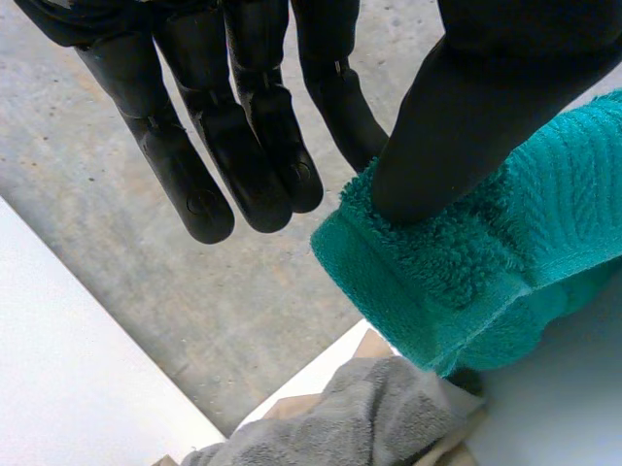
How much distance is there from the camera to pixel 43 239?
24.01 inches

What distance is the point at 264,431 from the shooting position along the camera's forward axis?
324mm

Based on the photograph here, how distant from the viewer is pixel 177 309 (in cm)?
63.9

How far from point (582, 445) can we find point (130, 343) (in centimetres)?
60.0

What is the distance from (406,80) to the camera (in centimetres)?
64.6

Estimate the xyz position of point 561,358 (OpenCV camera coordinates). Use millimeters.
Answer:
(196, 96, 297)

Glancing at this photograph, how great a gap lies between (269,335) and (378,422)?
1.236ft

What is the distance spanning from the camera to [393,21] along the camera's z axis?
63.6 centimetres

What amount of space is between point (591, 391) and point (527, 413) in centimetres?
4.5

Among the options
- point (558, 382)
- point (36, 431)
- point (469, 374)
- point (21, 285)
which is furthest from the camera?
point (21, 285)

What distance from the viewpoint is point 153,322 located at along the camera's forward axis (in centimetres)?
63.7

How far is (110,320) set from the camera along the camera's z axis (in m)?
0.612

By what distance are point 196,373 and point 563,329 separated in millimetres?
549

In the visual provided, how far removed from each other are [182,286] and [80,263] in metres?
0.168

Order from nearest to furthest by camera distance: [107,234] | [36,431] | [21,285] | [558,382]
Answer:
[558,382] → [36,431] → [21,285] → [107,234]

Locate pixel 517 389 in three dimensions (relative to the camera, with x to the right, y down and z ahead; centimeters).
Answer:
(16.4, 12.3, 30.2)

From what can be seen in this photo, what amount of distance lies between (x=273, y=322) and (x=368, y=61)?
1.546ft

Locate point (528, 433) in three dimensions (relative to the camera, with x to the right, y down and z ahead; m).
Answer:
(0.152, 0.139, 0.265)

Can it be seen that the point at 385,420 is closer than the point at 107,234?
Yes

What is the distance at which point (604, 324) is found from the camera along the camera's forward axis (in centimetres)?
29.4

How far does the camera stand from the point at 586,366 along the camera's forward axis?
277 mm

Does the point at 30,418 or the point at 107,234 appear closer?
the point at 30,418
